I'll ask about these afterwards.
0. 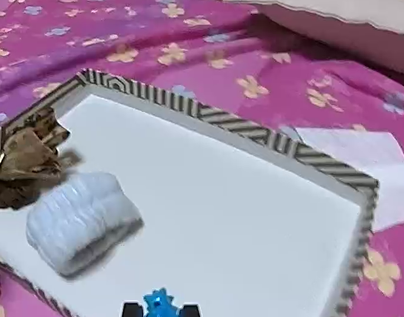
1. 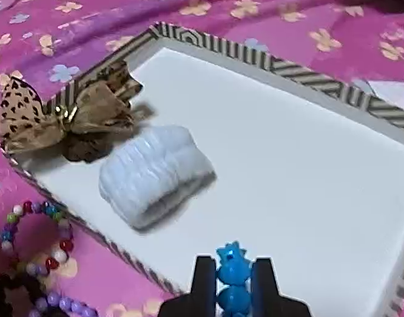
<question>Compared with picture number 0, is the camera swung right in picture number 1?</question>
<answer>No.</answer>
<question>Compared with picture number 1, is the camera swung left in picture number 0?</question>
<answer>No.</answer>
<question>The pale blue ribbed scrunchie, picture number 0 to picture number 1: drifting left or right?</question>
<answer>Right.</answer>
